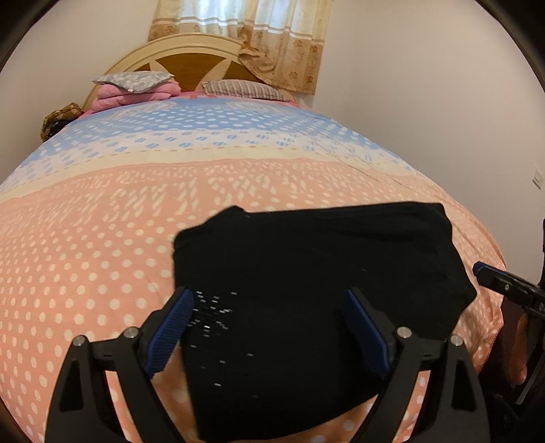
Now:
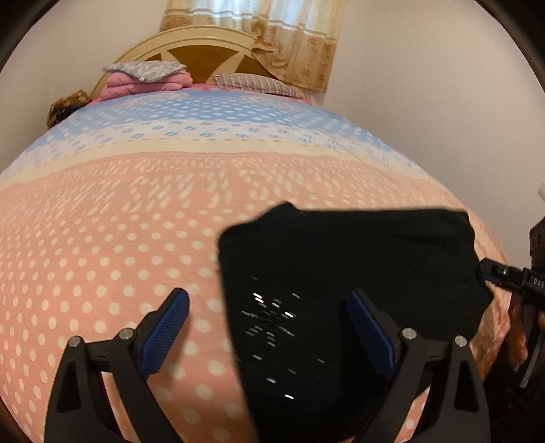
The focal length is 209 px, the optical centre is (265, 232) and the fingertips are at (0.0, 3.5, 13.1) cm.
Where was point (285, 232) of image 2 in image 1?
[233, 234]
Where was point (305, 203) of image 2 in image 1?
[265, 206]
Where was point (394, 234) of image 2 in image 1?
[350, 232]
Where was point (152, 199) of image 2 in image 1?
[128, 209]
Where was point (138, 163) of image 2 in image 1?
[119, 176]
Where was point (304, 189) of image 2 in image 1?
[268, 192]
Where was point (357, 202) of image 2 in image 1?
[321, 202]
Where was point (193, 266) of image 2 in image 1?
[157, 268]
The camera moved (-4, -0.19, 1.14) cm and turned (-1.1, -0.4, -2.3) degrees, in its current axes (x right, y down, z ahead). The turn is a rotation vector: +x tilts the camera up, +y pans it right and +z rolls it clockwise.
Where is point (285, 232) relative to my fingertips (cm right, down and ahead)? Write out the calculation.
Match in image 1: (233, 234)
Lens distortion: small
With the camera's turn undone = (233, 234) rotated by (1.1, 0.4, 2.3) degrees = (235, 229)
Shift in x = 235 - 285 = -50 px
Pixels from centre = 235 - 265 = -30 px
Depth = (focal length * move right - pixels from centre * move ahead) / shift = (209 * (-4) - (-30) * 1.14) / (-50) = (-836 - (-34.2)) / (-50) = -801.8 / (-50) = 16.0 cm
Right of the camera = (x - centre x) * depth / focal length = (285 - 265) * 16.0 / 209 = 1.5 cm
Down from the camera = (y - centre y) * depth / focal length = (232 - 232) * 16.0 / 209 = 0.0 cm
Offset = (right, down, depth) - fingertips = (1.5, 0.0, 16.0) - (0.0, 3.5, 13.1) = (1.5, -3.5, 2.9) cm
Between the fingers? no
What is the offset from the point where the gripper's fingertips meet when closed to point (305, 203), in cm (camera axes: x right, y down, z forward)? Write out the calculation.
Match in image 1: (265, 206)
Lens distortion: small
With the camera's turn undone = (265, 206) rotated by (1.1, 0.4, 2.3) degrees = (268, 202)
Shift in x = 268 - 305 = -37 px
Pixels from centre = 268 - 265 = 3 px
Depth = (focal length * move right - pixels from centre * move ahead) / shift = (209 * (-4) - 3 * 1.14) / (-37) = (-836 - 3.42) / (-37) = -839.42 / (-37) = 22.7 cm
Right of the camera = (x - centre x) * depth / focal length = (305 - 265) * 22.7 / 209 = 4.3 cm
Down from the camera = (y - centre y) * depth / focal length = (203 - 232) * 22.7 / 209 = -3.1 cm
Offset = (right, down, depth) - fingertips = (4.3, -3.1, 22.7) - (0.0, 3.5, 13.1) = (4.3, -6.6, 9.6) cm
Between the fingers? no
